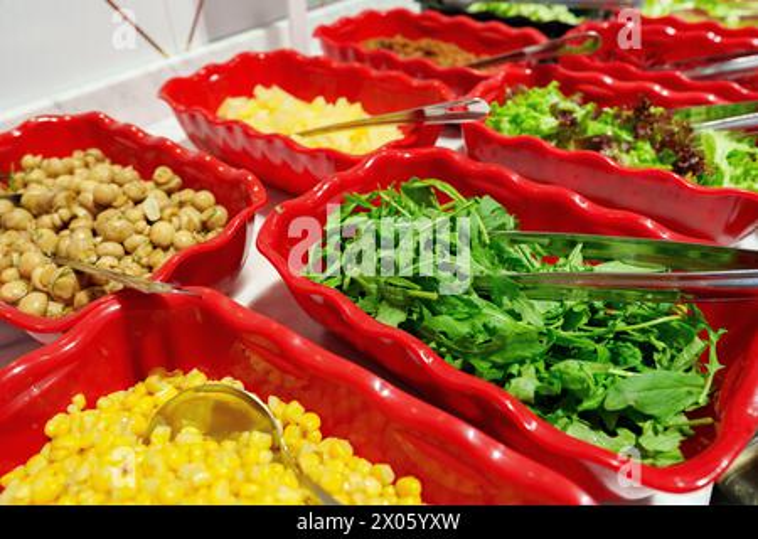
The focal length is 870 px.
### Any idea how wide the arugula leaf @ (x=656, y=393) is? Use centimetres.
2.5cm

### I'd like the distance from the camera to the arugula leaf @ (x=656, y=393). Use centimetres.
48.0cm

